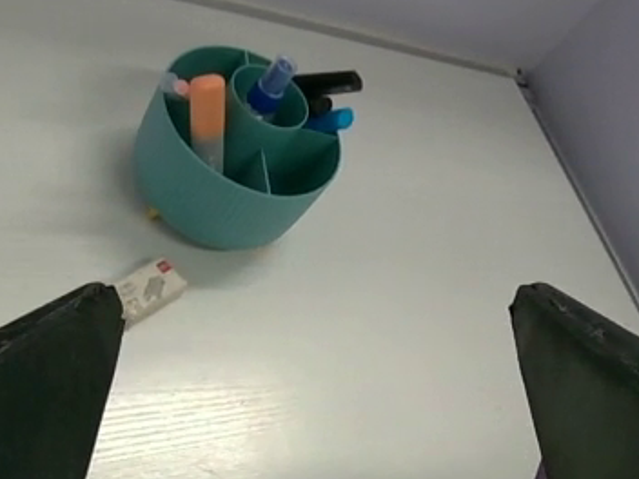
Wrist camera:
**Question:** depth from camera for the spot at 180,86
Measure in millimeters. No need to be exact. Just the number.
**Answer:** 459

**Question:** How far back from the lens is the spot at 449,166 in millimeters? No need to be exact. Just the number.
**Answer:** 790

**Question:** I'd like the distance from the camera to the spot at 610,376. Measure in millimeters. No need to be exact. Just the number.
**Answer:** 96

